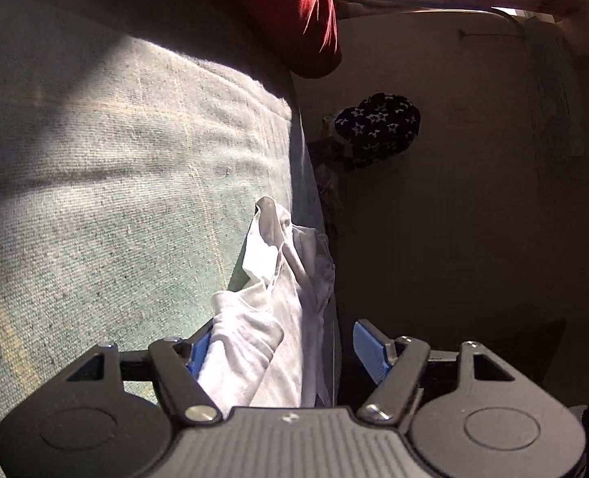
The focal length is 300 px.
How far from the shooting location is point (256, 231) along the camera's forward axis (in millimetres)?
277

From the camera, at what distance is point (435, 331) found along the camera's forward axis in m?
1.527

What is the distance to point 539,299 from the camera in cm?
135.1

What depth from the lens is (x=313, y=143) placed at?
1.301m

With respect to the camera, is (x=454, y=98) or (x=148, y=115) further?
(x=454, y=98)

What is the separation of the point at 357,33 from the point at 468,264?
1447 mm

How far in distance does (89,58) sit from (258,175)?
0.725 feet

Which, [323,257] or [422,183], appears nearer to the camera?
[323,257]

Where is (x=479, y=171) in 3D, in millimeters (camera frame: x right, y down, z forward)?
(1001, -379, 1394)

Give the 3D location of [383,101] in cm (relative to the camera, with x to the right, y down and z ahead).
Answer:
(38.7, -60.0, 117.9)

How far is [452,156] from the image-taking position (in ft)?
4.679

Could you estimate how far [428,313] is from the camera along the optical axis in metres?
1.531

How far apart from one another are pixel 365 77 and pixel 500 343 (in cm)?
168.1

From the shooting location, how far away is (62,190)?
96 mm

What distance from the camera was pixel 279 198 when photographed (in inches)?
14.97

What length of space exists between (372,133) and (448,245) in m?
0.754

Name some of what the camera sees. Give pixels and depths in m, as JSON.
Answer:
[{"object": "bed", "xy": [111, 182], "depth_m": 0.124}]

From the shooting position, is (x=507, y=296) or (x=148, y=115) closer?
(x=148, y=115)
